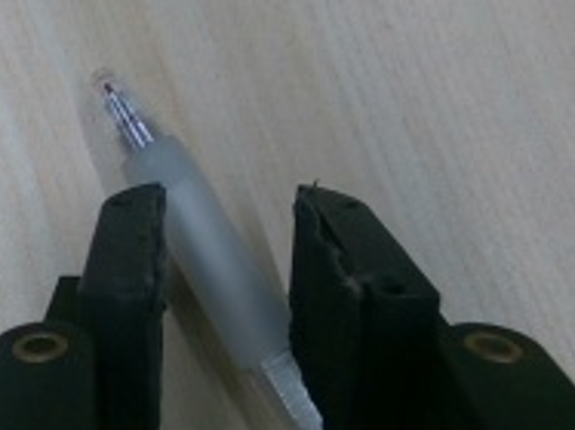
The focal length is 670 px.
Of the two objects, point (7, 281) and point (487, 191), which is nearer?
point (7, 281)

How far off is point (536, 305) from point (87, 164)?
0.083m

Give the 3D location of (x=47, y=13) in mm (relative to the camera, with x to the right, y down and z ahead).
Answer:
(-43, -37, 115)

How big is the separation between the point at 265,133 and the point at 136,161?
24mm

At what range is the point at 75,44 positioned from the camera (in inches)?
4.55

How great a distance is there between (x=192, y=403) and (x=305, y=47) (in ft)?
0.219

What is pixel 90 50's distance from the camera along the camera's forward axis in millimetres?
116

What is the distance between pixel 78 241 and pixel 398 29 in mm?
71

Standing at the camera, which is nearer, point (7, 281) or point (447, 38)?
point (7, 281)

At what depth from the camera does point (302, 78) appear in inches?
4.88

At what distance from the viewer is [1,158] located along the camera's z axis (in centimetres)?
11.0

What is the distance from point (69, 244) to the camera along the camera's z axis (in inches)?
4.38

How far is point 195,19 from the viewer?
0.396 feet

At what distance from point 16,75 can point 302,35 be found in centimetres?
5.3

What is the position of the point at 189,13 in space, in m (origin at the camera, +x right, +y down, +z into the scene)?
(-0.018, -0.037, 0.121)

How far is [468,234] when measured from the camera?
0.127 metres

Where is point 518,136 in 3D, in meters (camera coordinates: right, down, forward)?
(0.041, -0.015, 0.131)

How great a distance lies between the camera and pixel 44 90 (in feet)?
0.372

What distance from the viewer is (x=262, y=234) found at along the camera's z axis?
0.390ft
